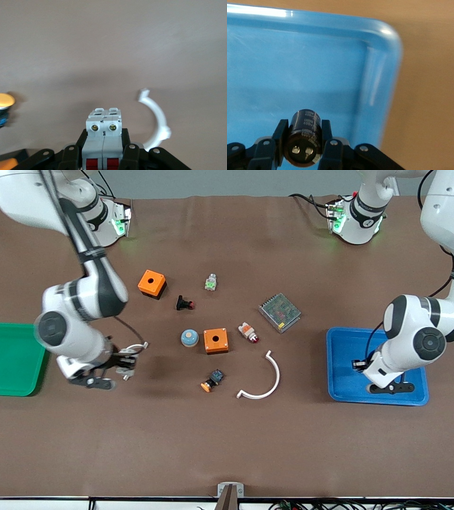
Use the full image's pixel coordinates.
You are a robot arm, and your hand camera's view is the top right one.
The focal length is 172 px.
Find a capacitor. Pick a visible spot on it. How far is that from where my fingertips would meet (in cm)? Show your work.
Where the fingertips would meet: pixel (304, 135), depth ≈ 16.4 cm
Capacitor: pixel (303, 138), depth ≈ 12.7 cm
Ahead = object depth - fingertip depth = 12.7 - 16.4 = -3.7 cm
Right of the fingertips ≈ 0.2 cm
Down from the fingertips ≈ -1.3 cm
Straight-line distance = sqrt(ahead^2 + right^2 + down^2) = sqrt((-3.7)^2 + 0.2^2 + (-1.3)^2) = 3.9 cm
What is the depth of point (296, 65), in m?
0.22
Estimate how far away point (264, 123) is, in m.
0.24
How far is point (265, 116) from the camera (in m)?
0.24
